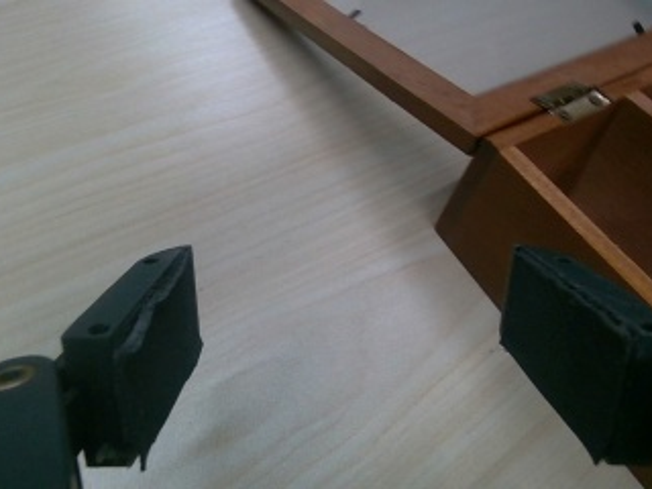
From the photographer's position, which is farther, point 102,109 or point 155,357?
point 102,109

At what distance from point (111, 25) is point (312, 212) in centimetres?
15.9

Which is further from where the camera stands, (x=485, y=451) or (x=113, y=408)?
(x=485, y=451)

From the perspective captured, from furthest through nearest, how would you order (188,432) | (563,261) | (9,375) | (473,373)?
(473,373), (188,432), (563,261), (9,375)

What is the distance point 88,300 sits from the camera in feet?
0.496

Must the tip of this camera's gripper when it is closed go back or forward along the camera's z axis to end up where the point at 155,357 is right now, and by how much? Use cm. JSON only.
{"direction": "back", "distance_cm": 4.0}

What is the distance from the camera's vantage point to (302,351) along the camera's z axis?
0.496 feet

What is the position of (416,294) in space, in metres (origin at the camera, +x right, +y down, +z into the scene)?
(0.034, 0.019, 0.168)

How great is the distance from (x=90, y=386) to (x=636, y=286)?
0.116 meters

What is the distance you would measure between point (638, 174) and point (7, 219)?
0.237m

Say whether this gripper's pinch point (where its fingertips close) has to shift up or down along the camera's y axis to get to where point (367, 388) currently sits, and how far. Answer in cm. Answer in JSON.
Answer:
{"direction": "down", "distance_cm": 4.0}

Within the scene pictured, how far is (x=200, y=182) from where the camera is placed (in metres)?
0.184

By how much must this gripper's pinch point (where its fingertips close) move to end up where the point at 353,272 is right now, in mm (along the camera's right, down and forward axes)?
(5, 3, 56)

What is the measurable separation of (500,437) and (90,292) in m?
0.147

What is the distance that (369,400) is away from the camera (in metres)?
0.145

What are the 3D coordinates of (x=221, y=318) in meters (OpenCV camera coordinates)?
(-0.037, 0.026, 0.154)

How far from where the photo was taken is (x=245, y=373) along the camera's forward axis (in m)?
0.145

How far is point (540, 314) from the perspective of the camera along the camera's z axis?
8.6cm

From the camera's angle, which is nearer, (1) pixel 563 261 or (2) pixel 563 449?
(1) pixel 563 261

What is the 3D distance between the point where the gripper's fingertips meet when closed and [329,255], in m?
0.059

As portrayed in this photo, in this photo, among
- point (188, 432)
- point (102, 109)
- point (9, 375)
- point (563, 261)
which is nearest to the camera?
point (9, 375)

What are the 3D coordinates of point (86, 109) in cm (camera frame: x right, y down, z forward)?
(-11.0, -6.2, 19.8)

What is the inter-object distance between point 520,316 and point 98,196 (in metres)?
0.159

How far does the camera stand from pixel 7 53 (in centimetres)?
21.1

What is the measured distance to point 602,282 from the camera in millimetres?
79

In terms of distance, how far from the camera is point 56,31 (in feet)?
0.734

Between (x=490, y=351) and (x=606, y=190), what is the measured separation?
82 mm
